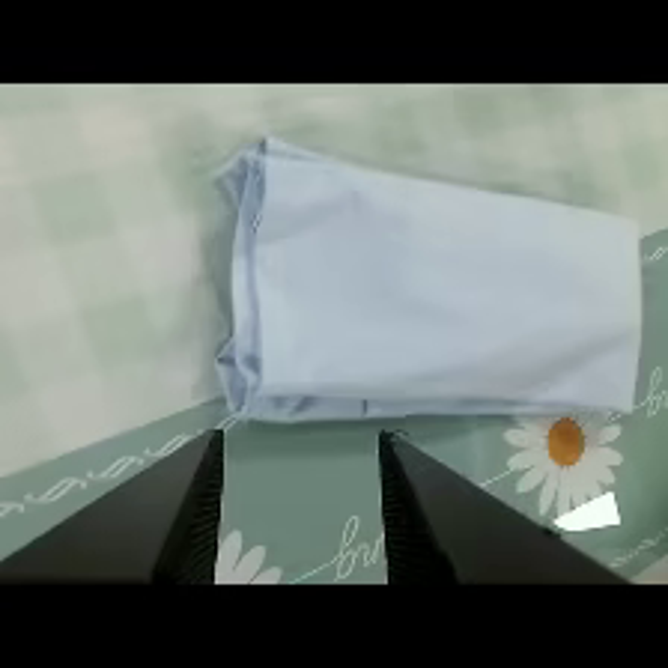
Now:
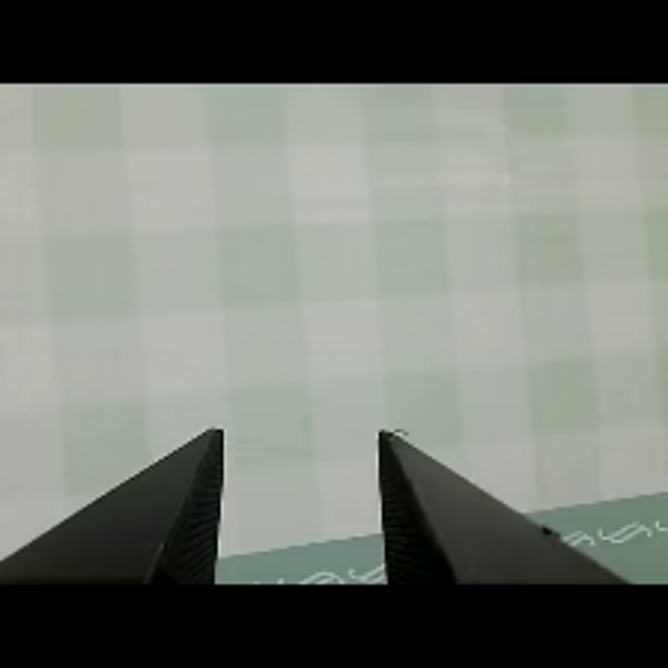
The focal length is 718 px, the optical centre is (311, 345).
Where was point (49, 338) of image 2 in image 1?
out of view
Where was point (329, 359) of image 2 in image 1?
[17, 317]
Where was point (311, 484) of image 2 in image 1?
[28, 428]
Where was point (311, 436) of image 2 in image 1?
[17, 388]
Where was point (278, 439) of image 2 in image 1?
out of view
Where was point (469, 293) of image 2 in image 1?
[134, 233]
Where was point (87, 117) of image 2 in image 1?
out of view
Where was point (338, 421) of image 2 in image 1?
[39, 369]
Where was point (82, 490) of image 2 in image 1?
out of view
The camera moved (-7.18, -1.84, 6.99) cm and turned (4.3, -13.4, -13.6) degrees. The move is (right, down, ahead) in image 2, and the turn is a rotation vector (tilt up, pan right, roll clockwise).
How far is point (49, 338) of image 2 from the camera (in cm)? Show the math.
Match in image 1: out of view, so can't triangulate
Depth ≈ 32.6 cm
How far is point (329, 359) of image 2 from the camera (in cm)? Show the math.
Match in image 1: (17, 317)
Lens distortion: small
With the camera's turn undone = (17, 317) rotated by (-4.3, 13.4, 13.6) degrees = (206, 326)
Parallax in x = 206 - 329 = -123 px
Pixels from centre = 206 - 311 = -105 px
Depth = (focal length × move right - pixels from centre × move ahead) / parallax = (718 × (-7.18) - (-105) × 6.99) / (-123) = (-5155.24 - (-733.95)) / (-123) = -4421.29 / (-123) = 35.9 cm
